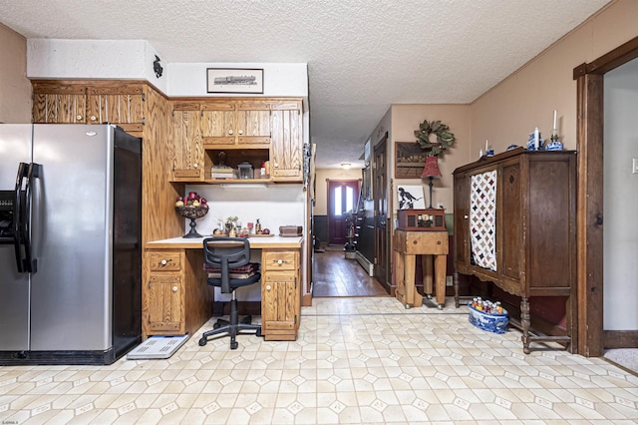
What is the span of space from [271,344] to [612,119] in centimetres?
340

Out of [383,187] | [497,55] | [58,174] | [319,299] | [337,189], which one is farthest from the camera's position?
[337,189]

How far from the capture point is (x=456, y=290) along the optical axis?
10.9ft

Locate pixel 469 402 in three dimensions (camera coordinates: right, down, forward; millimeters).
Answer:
(876, 1109, 1633)

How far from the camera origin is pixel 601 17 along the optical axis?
6.78ft

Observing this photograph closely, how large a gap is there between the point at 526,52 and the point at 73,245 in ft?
13.7

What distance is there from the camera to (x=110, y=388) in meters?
1.79

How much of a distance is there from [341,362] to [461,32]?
9.24 ft

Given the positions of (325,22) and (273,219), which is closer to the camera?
(325,22)

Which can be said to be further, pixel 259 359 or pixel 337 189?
pixel 337 189

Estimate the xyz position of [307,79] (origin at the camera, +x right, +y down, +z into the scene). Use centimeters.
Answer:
(-12, -140, 294)

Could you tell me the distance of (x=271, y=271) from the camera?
2.46 metres

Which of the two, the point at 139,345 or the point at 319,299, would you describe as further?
the point at 319,299

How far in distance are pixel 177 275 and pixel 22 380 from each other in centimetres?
111

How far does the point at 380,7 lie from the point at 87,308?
309cm

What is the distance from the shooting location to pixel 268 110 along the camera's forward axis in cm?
288

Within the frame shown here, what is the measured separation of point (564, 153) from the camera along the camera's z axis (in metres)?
2.25

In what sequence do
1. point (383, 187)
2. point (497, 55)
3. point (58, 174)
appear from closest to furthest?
point (58, 174)
point (497, 55)
point (383, 187)

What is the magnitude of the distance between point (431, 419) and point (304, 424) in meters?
0.68

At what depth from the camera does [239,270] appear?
2453 millimetres

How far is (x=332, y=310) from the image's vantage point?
3.22 metres

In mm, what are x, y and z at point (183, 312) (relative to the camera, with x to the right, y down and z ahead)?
(-1180, 876, 2443)

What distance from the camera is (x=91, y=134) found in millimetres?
2074
